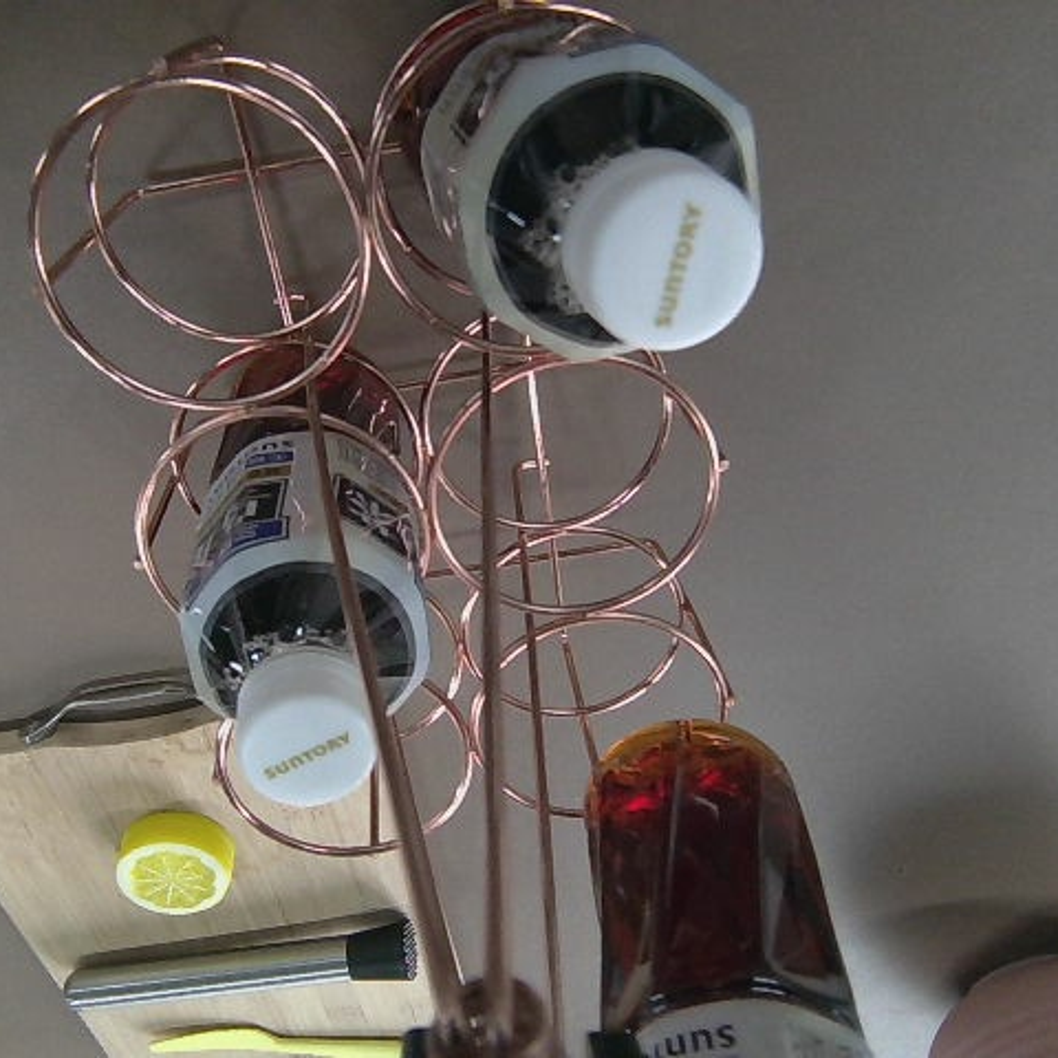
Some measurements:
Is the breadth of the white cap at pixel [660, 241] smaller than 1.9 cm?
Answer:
no
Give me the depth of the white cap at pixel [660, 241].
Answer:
17.3 cm
